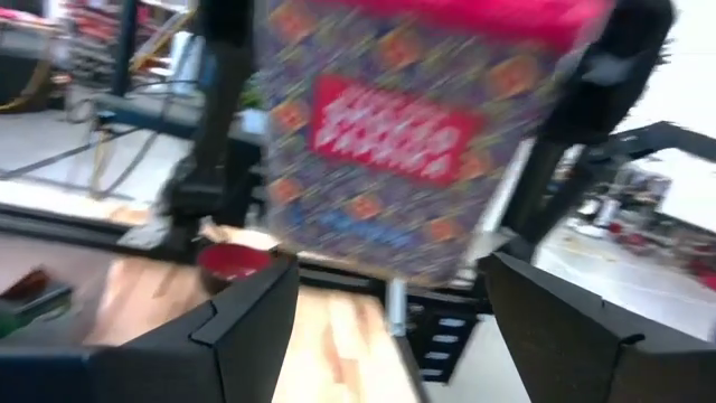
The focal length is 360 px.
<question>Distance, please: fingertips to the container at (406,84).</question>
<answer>About 5.6 centimeters.</answer>
